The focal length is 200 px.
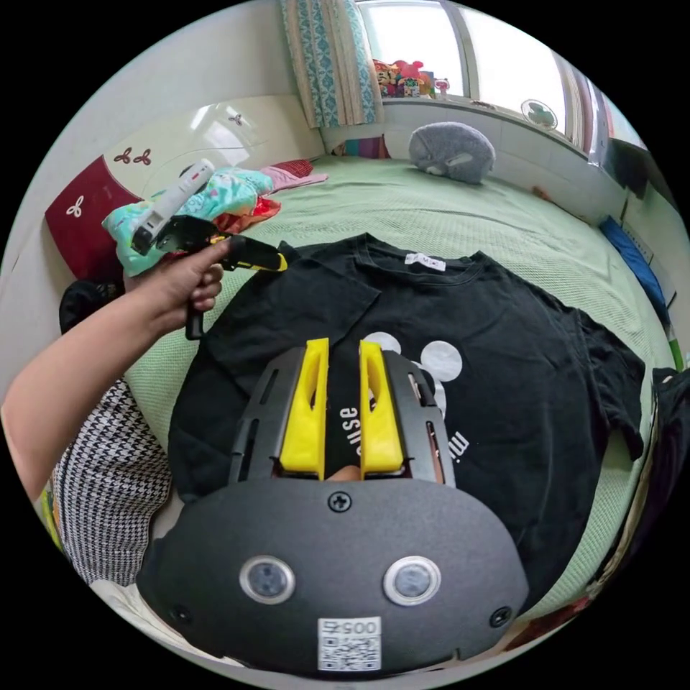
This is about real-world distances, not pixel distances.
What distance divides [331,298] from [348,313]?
36 millimetres

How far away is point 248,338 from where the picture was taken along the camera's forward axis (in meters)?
0.240

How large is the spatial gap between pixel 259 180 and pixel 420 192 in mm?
576

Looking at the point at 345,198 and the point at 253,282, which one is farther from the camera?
the point at 345,198

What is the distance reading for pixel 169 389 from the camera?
0.246 m

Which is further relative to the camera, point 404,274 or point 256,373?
point 404,274

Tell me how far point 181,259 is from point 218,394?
0.557 feet

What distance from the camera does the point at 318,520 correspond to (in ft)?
0.133

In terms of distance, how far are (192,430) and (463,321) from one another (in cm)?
37.5

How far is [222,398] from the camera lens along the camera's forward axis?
0.216 meters

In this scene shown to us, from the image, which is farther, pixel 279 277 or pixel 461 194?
pixel 461 194

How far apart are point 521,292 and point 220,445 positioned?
0.468 metres

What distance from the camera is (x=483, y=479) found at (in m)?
0.137

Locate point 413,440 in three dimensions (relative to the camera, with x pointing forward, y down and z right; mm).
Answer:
(65, 33, 24)

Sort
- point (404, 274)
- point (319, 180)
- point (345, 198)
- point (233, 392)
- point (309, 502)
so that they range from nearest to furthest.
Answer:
point (309, 502)
point (233, 392)
point (404, 274)
point (345, 198)
point (319, 180)

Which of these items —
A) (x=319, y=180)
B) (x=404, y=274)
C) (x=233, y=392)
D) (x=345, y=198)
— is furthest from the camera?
(x=319, y=180)

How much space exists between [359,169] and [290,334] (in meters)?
1.106

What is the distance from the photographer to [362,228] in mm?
381

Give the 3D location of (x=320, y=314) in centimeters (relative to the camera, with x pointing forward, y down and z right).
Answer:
(25.7, -4.7, -3.4)

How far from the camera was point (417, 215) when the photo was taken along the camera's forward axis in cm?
40.0

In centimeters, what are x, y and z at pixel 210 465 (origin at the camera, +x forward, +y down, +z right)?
(17.5, 13.2, -15.7)

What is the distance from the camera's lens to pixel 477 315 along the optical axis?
227 mm

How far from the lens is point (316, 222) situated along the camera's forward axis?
436 mm
